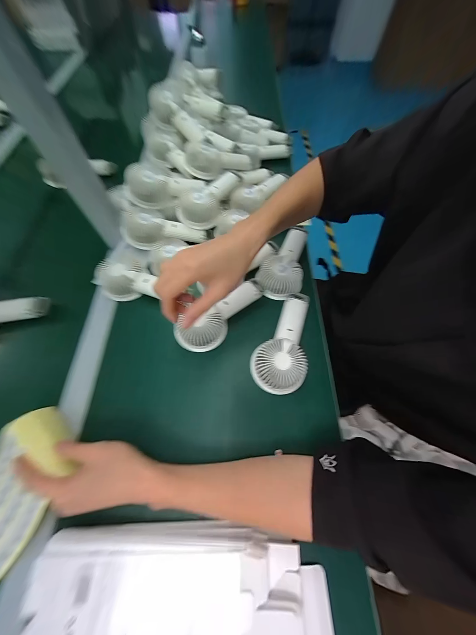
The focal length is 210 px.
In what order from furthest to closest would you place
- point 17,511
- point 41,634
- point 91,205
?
point 91,205 → point 17,511 → point 41,634

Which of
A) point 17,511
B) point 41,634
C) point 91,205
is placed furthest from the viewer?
point 91,205

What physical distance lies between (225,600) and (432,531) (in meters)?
0.223

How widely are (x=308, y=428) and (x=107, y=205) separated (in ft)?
1.661

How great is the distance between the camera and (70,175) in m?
0.322

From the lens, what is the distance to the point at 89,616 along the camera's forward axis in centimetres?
21.7

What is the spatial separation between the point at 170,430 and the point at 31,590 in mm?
195

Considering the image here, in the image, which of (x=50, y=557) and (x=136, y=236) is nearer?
(x=50, y=557)

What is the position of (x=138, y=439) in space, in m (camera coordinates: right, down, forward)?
(-0.137, 0.169, 0.290)

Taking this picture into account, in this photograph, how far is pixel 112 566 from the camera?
233 millimetres

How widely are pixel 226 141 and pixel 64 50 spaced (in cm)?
110.7

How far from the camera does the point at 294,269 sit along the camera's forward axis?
0.402 meters

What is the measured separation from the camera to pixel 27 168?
0.372 m

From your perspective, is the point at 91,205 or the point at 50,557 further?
the point at 91,205

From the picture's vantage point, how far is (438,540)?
168mm

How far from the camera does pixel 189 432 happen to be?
0.308 m

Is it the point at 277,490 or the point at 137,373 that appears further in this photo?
the point at 137,373

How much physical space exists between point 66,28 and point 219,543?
5.530ft

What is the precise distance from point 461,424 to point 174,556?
332 millimetres

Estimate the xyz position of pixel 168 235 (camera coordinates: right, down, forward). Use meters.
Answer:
(-0.144, -0.170, 0.436)

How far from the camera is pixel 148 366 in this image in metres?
0.348

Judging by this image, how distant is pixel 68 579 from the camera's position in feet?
0.748

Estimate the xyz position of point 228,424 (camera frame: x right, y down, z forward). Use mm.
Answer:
(-14, 165, 323)
